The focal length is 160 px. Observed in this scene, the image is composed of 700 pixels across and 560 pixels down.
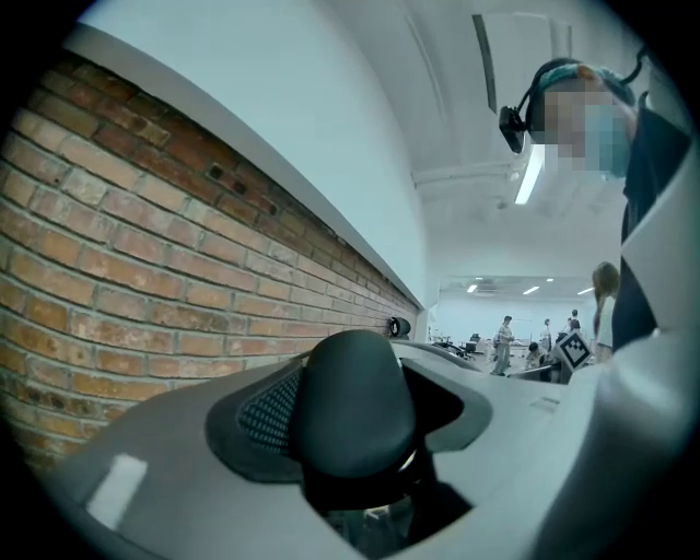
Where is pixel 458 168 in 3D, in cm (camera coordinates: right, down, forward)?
(123.9, -126.4, 144.5)

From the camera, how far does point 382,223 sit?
849mm

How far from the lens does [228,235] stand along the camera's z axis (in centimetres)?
35.4

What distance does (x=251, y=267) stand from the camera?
413 mm

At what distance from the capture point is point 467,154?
1.38 metres

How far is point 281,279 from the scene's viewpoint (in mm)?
502

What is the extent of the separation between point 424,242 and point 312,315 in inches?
93.42

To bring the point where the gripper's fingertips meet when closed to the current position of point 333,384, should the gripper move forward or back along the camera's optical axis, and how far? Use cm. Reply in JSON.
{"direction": "back", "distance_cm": 2.4}

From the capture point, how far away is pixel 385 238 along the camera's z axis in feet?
2.93

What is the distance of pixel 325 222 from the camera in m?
0.60

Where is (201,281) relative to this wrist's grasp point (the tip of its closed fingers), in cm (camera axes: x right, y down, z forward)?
(-34.4, -5.1, 19.4)

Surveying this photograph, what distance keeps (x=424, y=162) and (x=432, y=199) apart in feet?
2.82

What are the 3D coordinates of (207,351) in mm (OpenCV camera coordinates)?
(-338, 170, 304)

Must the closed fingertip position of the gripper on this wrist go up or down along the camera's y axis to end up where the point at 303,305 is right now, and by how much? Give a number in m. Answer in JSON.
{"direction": "down", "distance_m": 0.037}

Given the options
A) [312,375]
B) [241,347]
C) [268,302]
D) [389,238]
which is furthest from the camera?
[389,238]

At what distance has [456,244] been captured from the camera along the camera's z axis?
2.77m

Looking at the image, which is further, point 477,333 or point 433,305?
point 477,333

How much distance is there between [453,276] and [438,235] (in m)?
0.87

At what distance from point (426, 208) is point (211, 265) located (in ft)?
10.38

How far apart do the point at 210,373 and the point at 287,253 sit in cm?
40.9

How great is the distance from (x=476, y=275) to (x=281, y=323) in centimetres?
317.6

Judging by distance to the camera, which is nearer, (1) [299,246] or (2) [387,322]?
(1) [299,246]

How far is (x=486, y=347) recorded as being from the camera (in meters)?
4.15

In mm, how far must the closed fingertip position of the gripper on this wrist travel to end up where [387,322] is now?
1379

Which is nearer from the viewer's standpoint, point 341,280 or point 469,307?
point 341,280

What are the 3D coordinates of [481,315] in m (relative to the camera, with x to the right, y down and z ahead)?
(4.374, 1.148, 4.514)

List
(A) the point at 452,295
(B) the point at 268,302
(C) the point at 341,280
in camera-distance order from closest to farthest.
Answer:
(B) the point at 268,302 < (C) the point at 341,280 < (A) the point at 452,295
